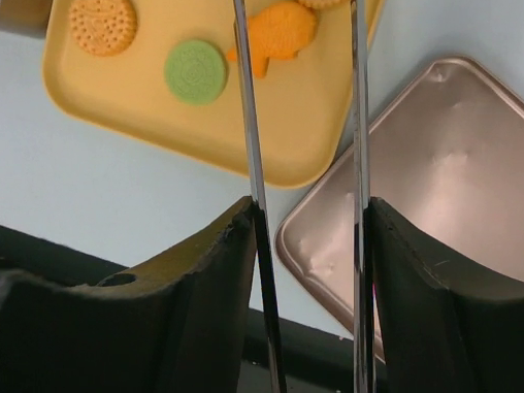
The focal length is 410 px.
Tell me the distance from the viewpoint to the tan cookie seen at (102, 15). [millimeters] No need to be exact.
Approx. 276 mm.
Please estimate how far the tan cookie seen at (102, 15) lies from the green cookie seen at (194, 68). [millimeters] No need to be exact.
Approx. 74 mm.
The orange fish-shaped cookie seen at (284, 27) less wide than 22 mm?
Nope.
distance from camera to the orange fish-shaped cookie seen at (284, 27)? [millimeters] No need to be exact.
Approx. 252 mm.
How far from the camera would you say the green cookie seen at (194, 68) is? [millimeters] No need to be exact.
Approx. 274 mm.
